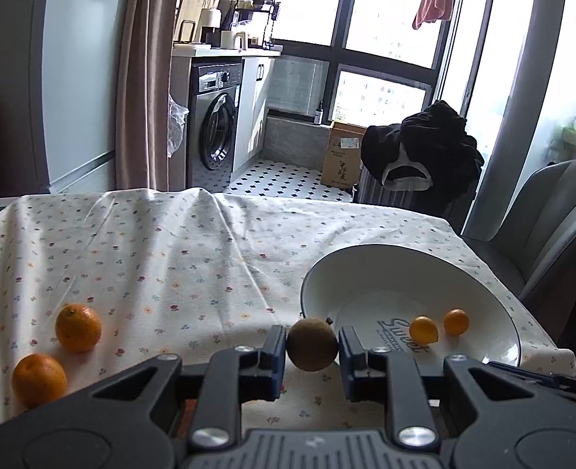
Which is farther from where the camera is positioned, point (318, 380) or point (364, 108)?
point (364, 108)

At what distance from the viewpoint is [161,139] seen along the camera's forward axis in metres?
1.24

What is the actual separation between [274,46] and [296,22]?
284 mm

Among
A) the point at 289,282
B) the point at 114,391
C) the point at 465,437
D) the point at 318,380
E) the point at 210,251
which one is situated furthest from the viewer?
the point at 210,251

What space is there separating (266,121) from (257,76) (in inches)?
21.04

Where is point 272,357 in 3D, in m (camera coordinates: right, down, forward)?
(-0.005, 0.039, 0.106)

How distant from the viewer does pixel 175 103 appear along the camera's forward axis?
1.48m

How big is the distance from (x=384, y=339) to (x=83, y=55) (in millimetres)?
1037

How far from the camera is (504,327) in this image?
283mm

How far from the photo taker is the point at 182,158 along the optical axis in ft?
5.25

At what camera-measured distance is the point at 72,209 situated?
42.7cm

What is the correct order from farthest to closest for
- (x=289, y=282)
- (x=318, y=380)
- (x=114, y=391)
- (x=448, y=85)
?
(x=448, y=85) → (x=289, y=282) → (x=318, y=380) → (x=114, y=391)

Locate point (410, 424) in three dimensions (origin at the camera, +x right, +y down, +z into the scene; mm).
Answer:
(24, 38, 60)

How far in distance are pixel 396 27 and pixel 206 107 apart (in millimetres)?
1663

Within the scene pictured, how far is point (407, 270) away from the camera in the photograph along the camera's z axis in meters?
0.36

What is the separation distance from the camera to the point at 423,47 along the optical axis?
229.3 cm

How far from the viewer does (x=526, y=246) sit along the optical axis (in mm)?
1010

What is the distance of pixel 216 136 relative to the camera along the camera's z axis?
1862 millimetres

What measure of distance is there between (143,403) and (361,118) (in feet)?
9.48

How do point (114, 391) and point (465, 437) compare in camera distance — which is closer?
point (465, 437)

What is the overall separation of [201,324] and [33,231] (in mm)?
271

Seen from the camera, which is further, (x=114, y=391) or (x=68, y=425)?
(x=114, y=391)

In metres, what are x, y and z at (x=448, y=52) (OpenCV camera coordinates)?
(1.146, -1.356, 2.141)
